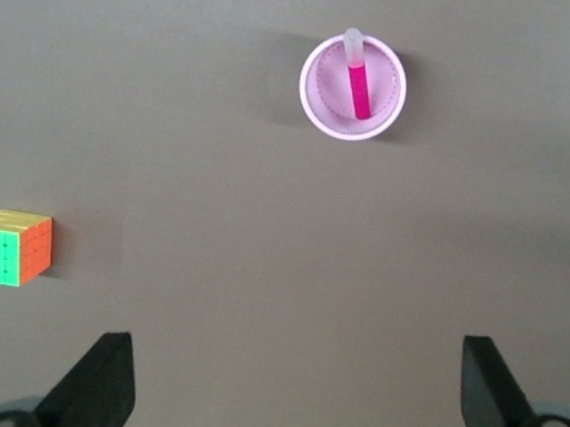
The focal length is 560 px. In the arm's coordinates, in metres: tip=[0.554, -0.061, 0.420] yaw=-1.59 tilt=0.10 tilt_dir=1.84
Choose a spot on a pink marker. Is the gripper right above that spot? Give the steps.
Pink marker: pixel (352, 36)
Going straight down, the gripper lands at: (364, 168)
Error right in the picture ~ -0.002 m
Error up in the picture ~ 0.124 m
Picture right, in the arm's axes = (cos(yaw), sin(yaw)) = (cos(-1.59), sin(-1.59)) = (-0.019, -1.000)
Picture up, in the arm's axes = (-sin(yaw), cos(yaw)) = (1.000, -0.019)
Move = error right * picture right + error up * picture up = -0.002 * (-0.019, -1.000) + 0.124 * (1.000, -0.019) = (0.124, 0.000) m
New position = tip + move = (0.554, -0.061) + (0.124, 0.000) = (0.678, -0.061) m
Distance to move = sqrt(0.124**2 + 0.000**2) = 0.124 m
Lined up (within 0.02 m)? 0.124 >= 0.02, so no
